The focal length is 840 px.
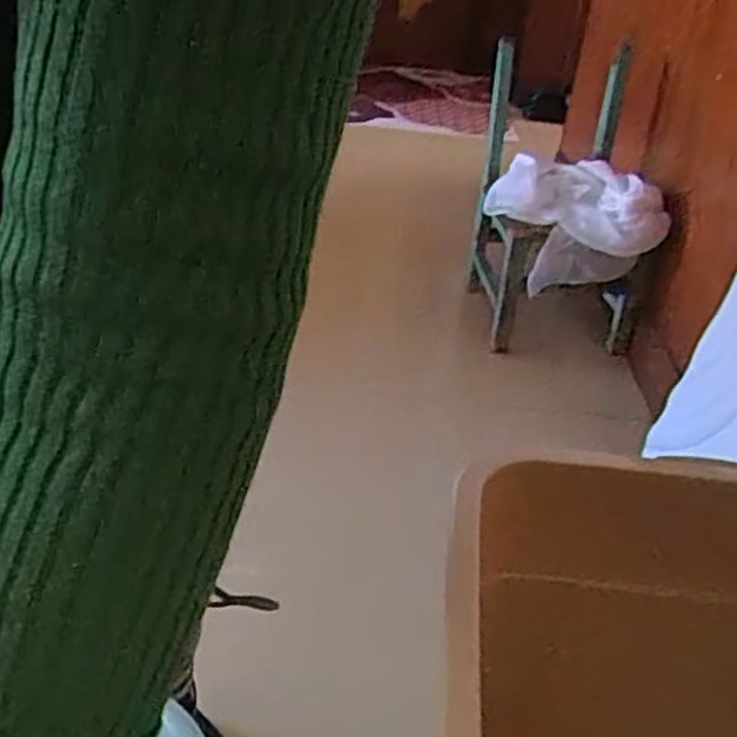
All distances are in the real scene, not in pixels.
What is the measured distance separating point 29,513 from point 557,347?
5.141 ft

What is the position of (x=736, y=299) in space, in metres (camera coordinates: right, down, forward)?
(0.482, -0.090, 1.112)

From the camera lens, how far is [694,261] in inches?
54.69

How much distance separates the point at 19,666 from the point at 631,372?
142.4 centimetres

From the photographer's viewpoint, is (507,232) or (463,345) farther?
(463,345)

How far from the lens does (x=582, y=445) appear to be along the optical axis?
60.98 inches

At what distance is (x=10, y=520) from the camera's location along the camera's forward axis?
236mm

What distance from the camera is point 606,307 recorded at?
5.423 ft

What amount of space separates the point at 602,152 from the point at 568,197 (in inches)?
7.81

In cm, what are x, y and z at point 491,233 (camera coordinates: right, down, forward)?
(24.2, -26.7, 167.6)

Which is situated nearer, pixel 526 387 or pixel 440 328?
pixel 526 387

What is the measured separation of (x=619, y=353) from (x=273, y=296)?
4.739 feet

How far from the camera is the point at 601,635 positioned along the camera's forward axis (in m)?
1.015

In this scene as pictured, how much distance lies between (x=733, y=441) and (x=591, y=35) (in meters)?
1.370

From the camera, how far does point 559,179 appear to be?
154.6cm

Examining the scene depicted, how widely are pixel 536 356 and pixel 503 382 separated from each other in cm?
9.2

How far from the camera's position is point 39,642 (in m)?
0.233

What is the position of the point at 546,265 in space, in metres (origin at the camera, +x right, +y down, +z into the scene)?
(0.314, -0.182, 1.496)

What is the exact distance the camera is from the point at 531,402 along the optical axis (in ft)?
5.603

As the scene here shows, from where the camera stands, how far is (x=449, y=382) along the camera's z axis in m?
1.922

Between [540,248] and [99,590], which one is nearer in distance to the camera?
[99,590]

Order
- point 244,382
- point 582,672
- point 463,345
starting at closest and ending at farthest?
point 244,382 < point 582,672 < point 463,345

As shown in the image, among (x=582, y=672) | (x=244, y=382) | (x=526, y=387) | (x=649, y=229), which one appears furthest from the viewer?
(x=526, y=387)
